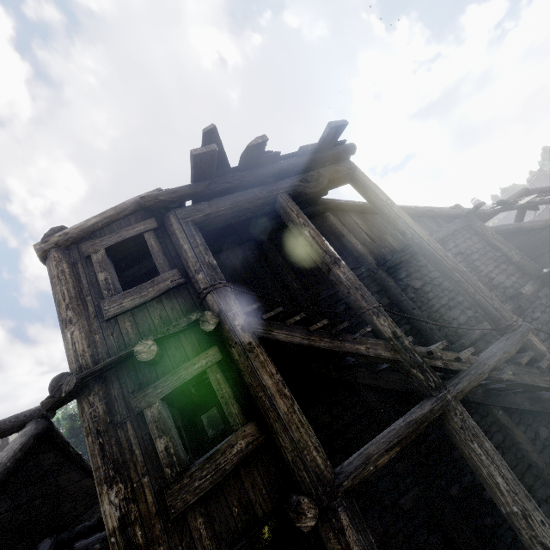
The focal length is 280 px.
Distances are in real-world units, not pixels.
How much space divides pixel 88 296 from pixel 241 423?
3.19 metres

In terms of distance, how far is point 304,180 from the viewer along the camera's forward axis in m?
6.31

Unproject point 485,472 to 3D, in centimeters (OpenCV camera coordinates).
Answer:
(300, 280, 391)

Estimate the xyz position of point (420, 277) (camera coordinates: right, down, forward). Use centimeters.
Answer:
(442, 7, 834)

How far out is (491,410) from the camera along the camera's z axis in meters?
6.53

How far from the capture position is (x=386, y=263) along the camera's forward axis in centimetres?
821

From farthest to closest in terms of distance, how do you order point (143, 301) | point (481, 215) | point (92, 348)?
point (481, 215) > point (143, 301) > point (92, 348)

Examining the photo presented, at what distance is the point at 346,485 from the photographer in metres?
3.54

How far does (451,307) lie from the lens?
7.85 meters

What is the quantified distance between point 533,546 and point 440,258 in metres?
4.50

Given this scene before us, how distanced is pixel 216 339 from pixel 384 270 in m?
5.66

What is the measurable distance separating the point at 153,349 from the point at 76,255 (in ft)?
8.12

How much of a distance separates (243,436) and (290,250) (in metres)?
5.23

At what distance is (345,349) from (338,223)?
16.8 feet

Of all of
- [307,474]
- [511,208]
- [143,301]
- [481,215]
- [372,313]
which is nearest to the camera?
[307,474]

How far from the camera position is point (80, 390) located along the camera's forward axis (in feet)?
12.3

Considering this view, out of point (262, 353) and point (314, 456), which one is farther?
point (262, 353)

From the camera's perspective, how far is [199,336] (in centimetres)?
450

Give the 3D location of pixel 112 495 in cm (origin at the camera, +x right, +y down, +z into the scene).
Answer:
(-193, 261, 326)

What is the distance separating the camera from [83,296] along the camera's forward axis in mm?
4531

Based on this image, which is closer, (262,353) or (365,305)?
(262,353)

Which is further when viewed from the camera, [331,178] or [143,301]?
[331,178]

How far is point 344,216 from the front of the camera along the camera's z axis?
9000 millimetres
